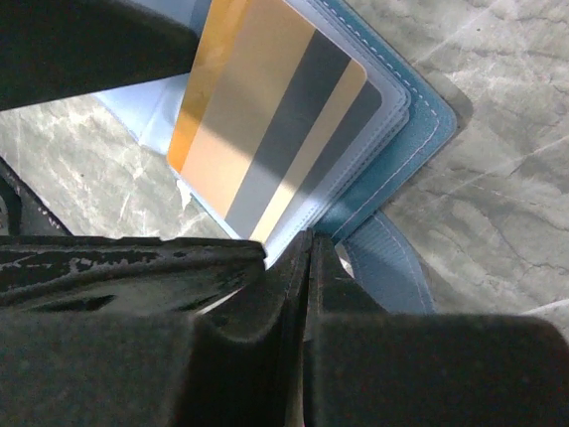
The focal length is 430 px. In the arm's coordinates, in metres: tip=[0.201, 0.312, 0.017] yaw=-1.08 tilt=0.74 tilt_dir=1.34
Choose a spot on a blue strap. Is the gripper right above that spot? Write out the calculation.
Blue strap: at (390, 278)
Where the gripper would land: (324, 232)
Offset right in the picture ≈ 0.028 m
Offset up in the picture ≈ -0.007 m
Picture right, in the arm's axes = (cos(yaw), sin(yaw)) = (cos(-1.08), sin(-1.08)) = (0.471, -0.882)
Picture up, in the arm's axes = (-sin(yaw), cos(yaw)) = (0.882, 0.471)
Move = offset right * picture right + offset up * picture up = 0.028 * (0.471, -0.882) + (-0.007) * (0.882, 0.471) = (0.007, -0.028) m
Goal = tip + move = (0.201, 0.312) + (0.007, -0.028) = (0.208, 0.284) m
Distance to move = sqrt(0.007^2 + (-0.028)^2) = 0.029 m
Lined up (within 0.02 m)? 0.029 >= 0.02, so no
